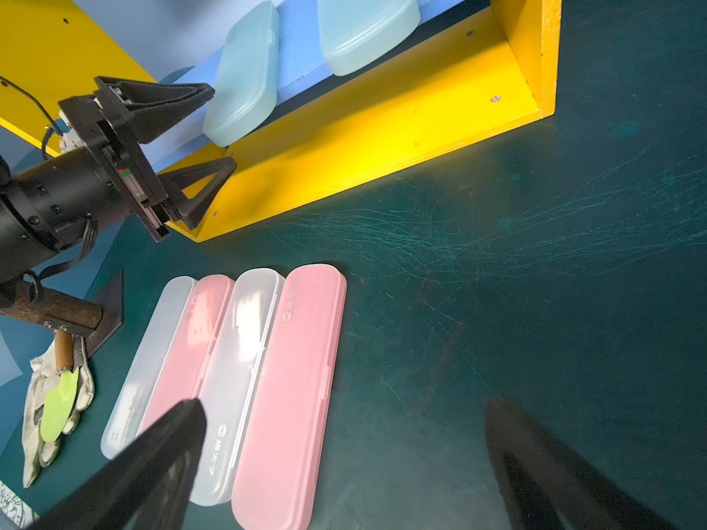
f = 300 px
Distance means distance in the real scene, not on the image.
The direct distance between point [665, 368] and point [47, 419] works out to 74 cm.
Of point [632, 116] and point [50, 503], the more distant from the viewpoint is point [50, 503].
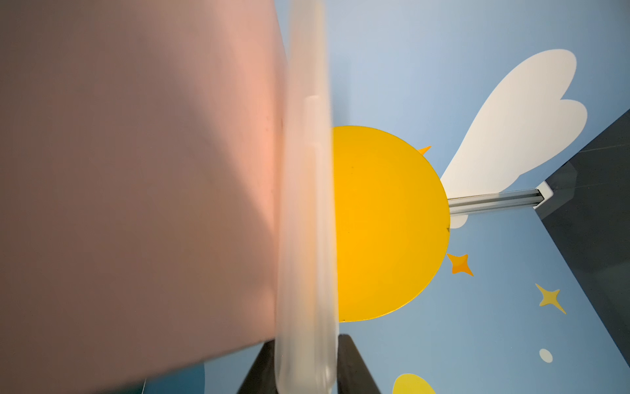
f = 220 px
The direct distance between point [470, 316] and point [510, 187] works out to 29 cm.
Of point [436, 39] and point [517, 163], the more distant from the viewpoint is point [517, 163].
